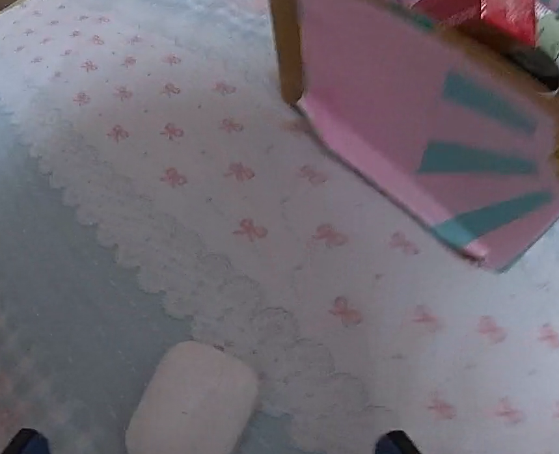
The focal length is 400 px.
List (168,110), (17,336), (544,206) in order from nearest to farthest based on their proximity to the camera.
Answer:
(544,206) < (17,336) < (168,110)

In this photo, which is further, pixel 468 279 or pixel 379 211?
pixel 379 211

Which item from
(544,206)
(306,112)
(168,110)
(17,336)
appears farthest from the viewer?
(168,110)

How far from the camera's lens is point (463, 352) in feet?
0.538

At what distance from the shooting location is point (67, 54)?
0.307 metres

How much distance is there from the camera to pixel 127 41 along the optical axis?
11.99 inches

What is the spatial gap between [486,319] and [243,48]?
24.2 centimetres

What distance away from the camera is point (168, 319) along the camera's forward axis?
0.577 ft

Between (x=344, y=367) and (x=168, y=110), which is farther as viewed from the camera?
(x=168, y=110)

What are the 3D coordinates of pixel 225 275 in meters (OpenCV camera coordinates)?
(-0.025, 0.023, 0.187)

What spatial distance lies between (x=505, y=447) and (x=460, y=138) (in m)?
0.134

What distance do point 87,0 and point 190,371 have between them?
1.413 ft

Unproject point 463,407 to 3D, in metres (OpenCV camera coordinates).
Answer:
(0.084, 0.072, 0.150)

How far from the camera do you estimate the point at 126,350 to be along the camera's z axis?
167 millimetres

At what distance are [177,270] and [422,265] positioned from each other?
0.120 meters

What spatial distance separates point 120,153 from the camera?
23.4 centimetres

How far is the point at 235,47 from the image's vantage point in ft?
0.936

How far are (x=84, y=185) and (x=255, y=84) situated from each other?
0.423ft

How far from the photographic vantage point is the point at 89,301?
7.16 inches

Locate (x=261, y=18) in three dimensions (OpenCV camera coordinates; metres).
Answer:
(-0.007, -0.177, 0.305)

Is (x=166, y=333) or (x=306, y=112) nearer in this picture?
(x=166, y=333)

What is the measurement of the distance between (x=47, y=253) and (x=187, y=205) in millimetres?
84

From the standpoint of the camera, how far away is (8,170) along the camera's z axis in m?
0.236
